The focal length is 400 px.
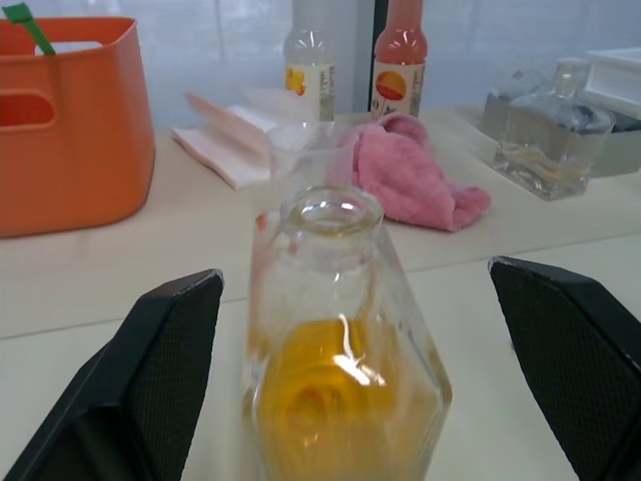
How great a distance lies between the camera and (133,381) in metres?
0.058

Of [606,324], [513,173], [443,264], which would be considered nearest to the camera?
[606,324]

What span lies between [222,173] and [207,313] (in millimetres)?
363

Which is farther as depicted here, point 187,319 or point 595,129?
point 595,129

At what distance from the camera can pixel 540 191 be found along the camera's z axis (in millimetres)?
407

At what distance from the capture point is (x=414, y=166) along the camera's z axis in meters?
0.367

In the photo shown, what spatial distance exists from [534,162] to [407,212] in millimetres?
166

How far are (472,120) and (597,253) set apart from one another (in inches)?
13.66

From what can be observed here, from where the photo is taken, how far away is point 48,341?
247 millimetres

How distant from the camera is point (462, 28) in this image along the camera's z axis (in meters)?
0.738

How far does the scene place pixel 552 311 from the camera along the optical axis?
76 millimetres

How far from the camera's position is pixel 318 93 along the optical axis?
0.481 meters

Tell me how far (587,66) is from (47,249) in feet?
1.699

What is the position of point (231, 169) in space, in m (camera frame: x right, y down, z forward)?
(-0.096, -0.073, 0.431)

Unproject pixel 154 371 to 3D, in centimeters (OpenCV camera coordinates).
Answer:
(-2.6, 2.1, 6.2)

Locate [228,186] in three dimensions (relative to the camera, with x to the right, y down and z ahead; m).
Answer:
(-0.099, -0.054, 0.429)

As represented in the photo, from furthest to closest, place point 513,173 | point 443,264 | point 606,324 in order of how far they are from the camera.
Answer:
point 513,173, point 443,264, point 606,324

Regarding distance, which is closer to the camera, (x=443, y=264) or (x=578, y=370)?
(x=578, y=370)

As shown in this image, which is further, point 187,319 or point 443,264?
point 443,264

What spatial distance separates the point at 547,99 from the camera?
0.390 m

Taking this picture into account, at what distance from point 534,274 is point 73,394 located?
86 mm

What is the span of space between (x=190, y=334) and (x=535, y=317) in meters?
0.070

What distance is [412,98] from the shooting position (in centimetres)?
48.7
